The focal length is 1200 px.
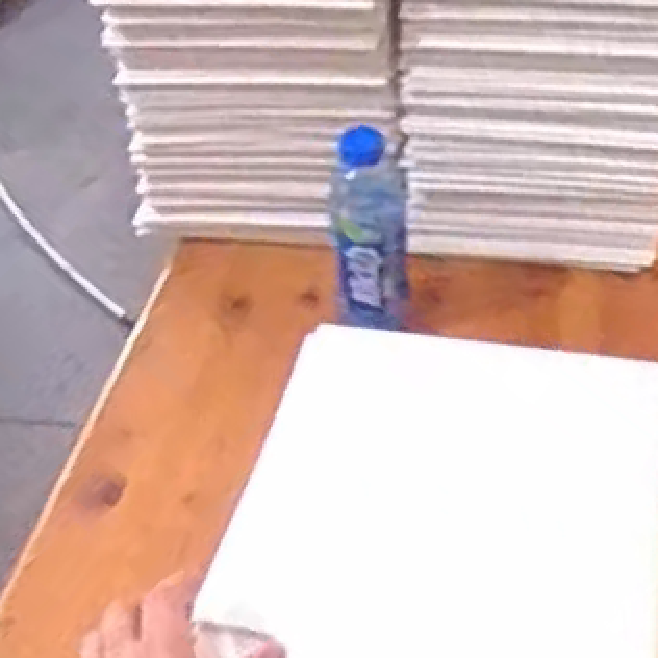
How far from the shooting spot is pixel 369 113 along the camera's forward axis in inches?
44.92

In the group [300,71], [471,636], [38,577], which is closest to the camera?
[471,636]

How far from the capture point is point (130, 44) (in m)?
1.141

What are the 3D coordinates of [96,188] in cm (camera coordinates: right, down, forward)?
(-48.8, -30.0, 258.8)

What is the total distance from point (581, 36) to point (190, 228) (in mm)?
445

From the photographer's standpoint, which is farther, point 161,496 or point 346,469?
point 161,496

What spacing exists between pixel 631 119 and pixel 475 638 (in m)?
0.546

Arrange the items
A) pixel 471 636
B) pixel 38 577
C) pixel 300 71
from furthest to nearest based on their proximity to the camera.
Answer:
1. pixel 300 71
2. pixel 38 577
3. pixel 471 636

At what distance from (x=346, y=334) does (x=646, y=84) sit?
1.377 ft

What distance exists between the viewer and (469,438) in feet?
2.751

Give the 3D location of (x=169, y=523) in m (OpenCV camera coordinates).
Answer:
(-0.131, 0.160, 1.043)

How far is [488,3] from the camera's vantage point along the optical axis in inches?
41.74

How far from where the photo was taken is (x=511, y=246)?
3.862 feet

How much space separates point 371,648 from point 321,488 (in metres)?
0.107

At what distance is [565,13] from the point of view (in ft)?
3.479

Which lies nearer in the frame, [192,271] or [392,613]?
[392,613]

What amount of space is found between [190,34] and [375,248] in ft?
0.896

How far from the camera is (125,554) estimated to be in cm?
101.7

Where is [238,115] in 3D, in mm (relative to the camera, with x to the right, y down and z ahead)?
(-88, -209, 1173)

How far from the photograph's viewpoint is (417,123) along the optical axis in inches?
44.95

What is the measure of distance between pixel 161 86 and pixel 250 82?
87 mm

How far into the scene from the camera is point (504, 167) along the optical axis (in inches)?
45.50

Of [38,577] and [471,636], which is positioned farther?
[38,577]
